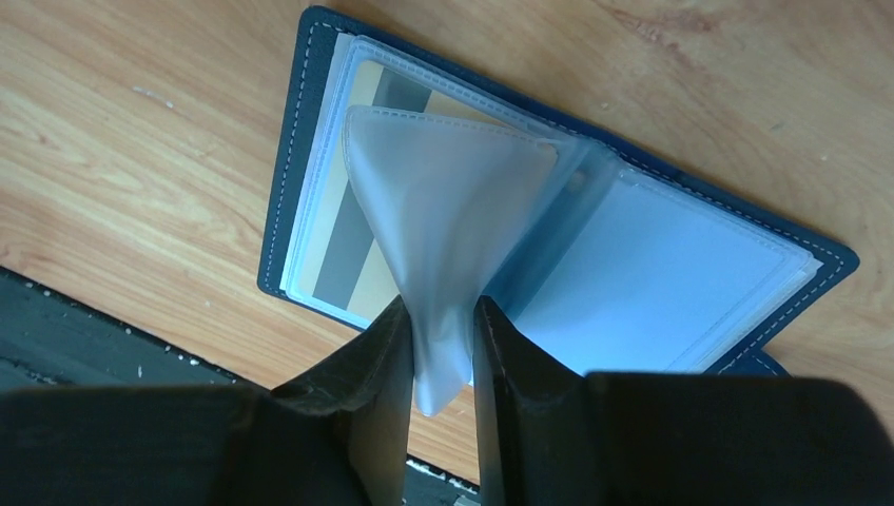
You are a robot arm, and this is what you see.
Q1. Align with the open card holder at (279, 211): left or right? Format: JSON
A1. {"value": "left"}

Q2. Ignoring left-right and up-down, how far ahead of the fingers along the tool axis is the open card holder at (279, 211)? I need it in inches. Format: JSON
A2. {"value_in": 1.0}

